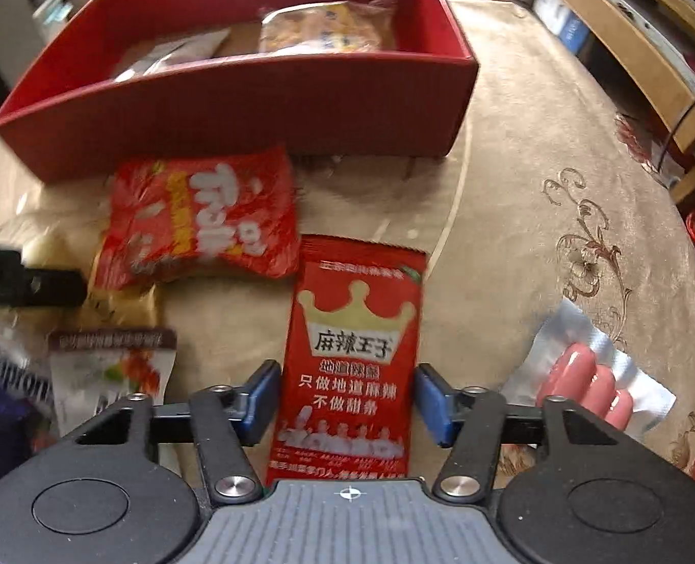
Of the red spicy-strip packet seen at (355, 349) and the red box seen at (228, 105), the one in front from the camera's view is the red spicy-strip packet.
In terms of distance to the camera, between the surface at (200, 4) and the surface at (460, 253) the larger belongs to the surface at (200, 4).
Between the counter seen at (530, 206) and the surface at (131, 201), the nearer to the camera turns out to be the surface at (131, 201).
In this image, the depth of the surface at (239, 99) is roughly 16.0 cm.
